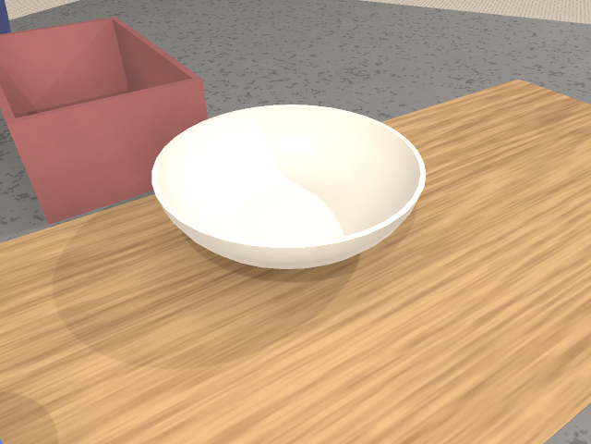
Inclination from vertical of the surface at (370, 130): 15°
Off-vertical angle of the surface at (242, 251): 15°
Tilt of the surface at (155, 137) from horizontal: 90°
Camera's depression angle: 38°
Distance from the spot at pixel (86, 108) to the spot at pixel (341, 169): 16.8 centimeters
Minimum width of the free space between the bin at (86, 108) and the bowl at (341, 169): 0.6 centimeters
